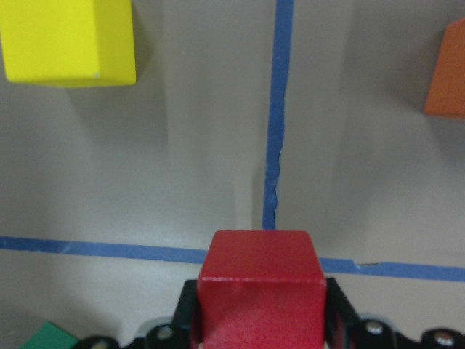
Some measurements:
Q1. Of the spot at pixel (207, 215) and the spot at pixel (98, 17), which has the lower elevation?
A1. the spot at pixel (207, 215)

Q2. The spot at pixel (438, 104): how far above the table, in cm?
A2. about 1.5 cm

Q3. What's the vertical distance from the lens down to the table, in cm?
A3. about 20.7 cm

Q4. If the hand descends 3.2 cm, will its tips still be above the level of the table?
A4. yes

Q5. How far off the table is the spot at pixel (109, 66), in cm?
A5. about 3.8 cm

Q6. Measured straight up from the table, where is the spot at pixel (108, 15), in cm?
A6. about 3.5 cm

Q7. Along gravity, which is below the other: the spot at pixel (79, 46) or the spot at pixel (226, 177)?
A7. the spot at pixel (226, 177)

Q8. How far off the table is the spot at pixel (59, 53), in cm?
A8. about 4.9 cm

